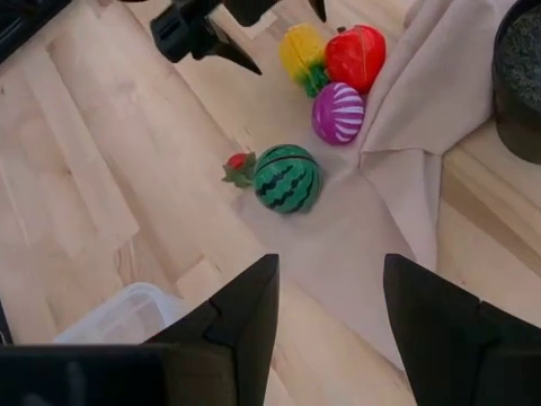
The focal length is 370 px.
Given that the striped green watermelon at 286,175 won't move, must the beige cloth at 369,220 go left or right to reach it?
(1) left (2) right
Answer: 1
Seen in the photo, is the beige cloth at 369,220 positioned left or right of the small strawberry at 239,167?
(1) right (2) left
Answer: 1
Does the striped green watermelon at 286,175 span less than 10 centimeters in width?
(1) No (2) Yes
Answer: 2
